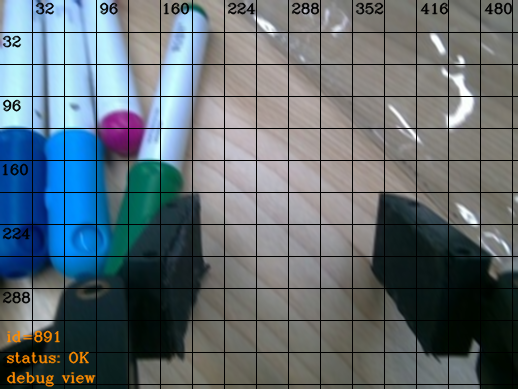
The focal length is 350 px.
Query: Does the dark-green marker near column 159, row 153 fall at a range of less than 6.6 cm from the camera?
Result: No
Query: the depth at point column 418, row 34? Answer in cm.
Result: 17.4 cm
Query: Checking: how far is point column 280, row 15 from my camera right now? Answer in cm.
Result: 17.7 cm
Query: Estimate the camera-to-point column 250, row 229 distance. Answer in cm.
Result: 11.6 cm
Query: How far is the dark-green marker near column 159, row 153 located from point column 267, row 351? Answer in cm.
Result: 6.9 cm
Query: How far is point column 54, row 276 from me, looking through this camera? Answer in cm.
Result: 10.5 cm
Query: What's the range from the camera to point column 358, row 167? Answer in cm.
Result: 13.1 cm
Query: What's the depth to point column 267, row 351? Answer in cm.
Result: 9.8 cm
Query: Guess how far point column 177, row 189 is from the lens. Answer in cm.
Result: 11.3 cm
